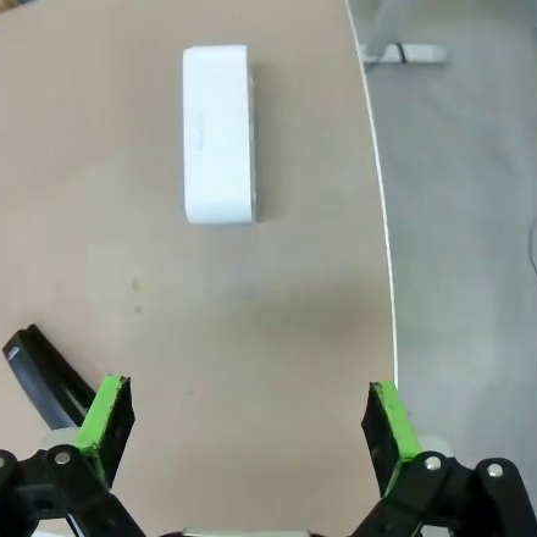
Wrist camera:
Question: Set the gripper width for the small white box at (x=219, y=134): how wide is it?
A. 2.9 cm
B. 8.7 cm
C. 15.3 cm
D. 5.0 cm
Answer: D. 5.0 cm

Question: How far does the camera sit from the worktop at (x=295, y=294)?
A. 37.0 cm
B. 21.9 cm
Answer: A. 37.0 cm

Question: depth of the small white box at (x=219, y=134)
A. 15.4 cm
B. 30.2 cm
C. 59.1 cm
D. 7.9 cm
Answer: B. 30.2 cm

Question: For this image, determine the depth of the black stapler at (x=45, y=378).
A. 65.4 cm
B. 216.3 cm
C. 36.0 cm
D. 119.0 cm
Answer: C. 36.0 cm

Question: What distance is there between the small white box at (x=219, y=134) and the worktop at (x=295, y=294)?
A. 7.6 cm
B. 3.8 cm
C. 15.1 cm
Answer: C. 15.1 cm

